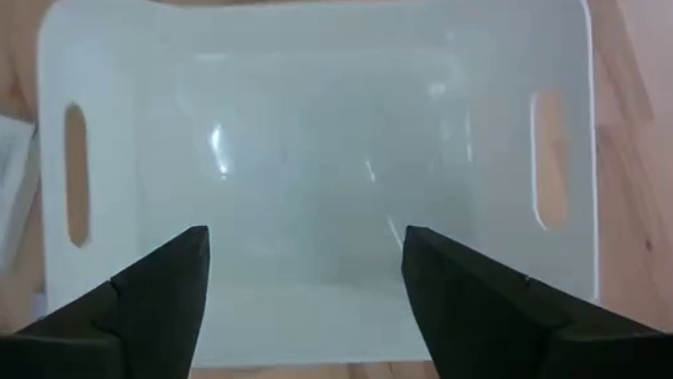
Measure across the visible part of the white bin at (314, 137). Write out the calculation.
Real size ≈ 19.6 cm
Edges: (42, 183), (595, 156)
Size in pixels = √((595 - 42)² + (183 - 156)²) = 554 px
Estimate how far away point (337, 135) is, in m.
0.230
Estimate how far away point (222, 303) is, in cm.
23.4
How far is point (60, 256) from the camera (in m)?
0.160
